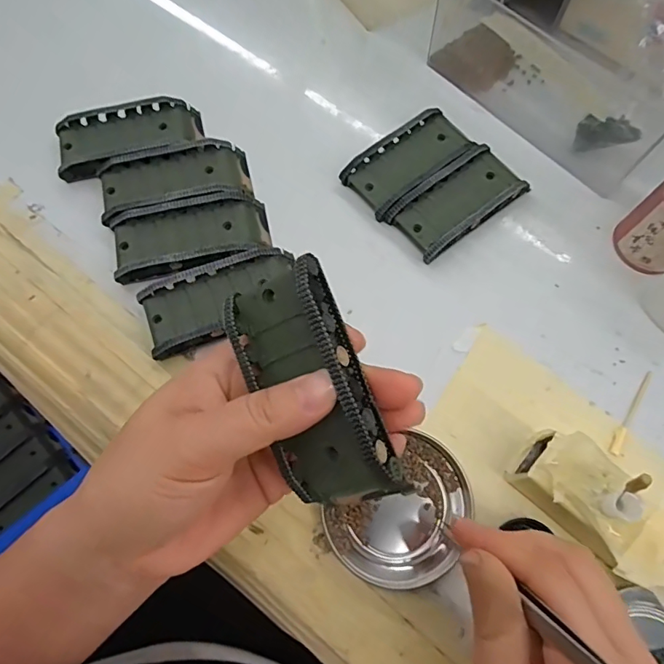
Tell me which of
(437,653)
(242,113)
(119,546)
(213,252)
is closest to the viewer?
(119,546)

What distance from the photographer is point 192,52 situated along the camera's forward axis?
38.1 cm

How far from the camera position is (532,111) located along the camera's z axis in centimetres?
36.2

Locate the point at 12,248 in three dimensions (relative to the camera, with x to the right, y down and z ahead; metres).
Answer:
(-0.206, -0.054, 0.312)

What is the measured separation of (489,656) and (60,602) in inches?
6.98

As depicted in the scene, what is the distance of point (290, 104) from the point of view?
0.359 m

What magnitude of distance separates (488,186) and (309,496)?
23.9 centimetres

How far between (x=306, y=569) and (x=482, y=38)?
15.59 inches

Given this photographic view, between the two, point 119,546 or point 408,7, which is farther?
point 408,7

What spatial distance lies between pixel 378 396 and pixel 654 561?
0.163m

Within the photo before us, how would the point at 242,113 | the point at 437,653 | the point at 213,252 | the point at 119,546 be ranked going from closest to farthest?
the point at 119,546 < the point at 437,653 < the point at 213,252 < the point at 242,113

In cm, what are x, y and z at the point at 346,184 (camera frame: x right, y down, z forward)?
(1.0, -10.2, 33.3)

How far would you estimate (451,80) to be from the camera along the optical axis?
0.372 m

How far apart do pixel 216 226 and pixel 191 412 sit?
161 millimetres

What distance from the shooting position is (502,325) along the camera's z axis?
305 millimetres

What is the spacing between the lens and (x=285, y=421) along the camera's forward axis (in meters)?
0.175

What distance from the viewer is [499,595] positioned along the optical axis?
0.595 ft

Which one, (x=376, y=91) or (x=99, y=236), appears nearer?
(x=99, y=236)

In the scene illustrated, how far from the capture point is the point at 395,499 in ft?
0.874

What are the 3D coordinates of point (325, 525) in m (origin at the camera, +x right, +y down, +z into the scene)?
(-0.003, 0.103, 0.259)

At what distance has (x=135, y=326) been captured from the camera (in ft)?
0.954

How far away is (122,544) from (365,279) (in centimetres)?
20.2
